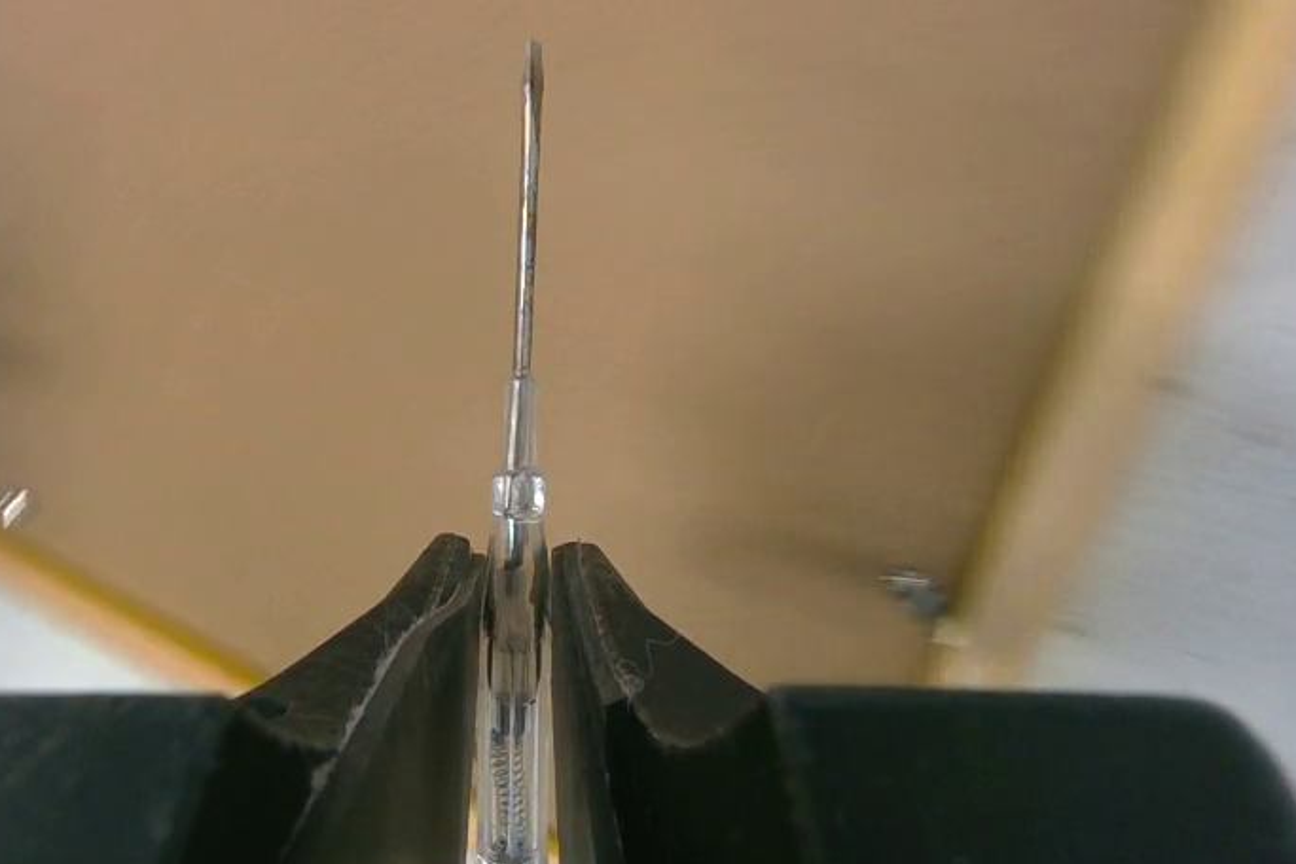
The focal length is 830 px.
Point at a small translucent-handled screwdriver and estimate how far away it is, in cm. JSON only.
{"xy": [512, 690], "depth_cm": 12.8}
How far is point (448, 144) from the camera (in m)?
0.227
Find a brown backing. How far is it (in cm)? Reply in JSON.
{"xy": [205, 207], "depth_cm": 26.5}
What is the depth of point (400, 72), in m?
0.229
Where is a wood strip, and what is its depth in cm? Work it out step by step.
Position in the image: (1154, 273)
Edge pixels: (1077, 319), (1169, 359)
Apparent size = sqrt((1169 - 1077)^2 + (359 - 319)^2) = 100 px
Actual size: about 2.0 cm
Distance = focal length * actual size / apparent size = 830 * 2.0 / 100 = 16.6 cm
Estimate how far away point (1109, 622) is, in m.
0.189
